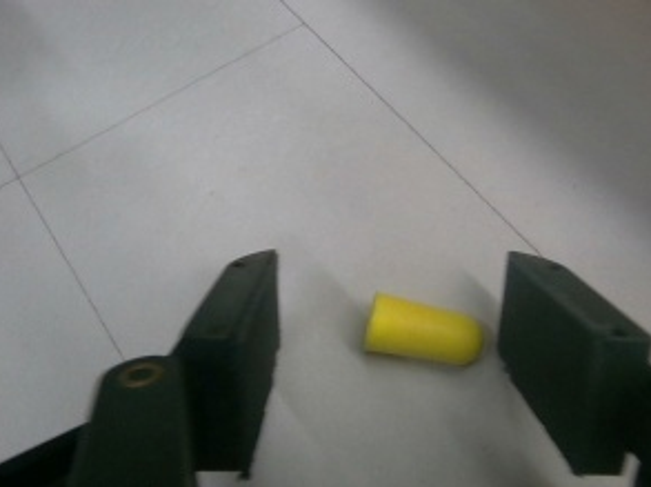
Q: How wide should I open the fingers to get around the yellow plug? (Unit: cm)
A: 1.1 cm
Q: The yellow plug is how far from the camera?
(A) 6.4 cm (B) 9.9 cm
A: B
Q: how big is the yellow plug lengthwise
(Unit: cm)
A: 2.4 cm
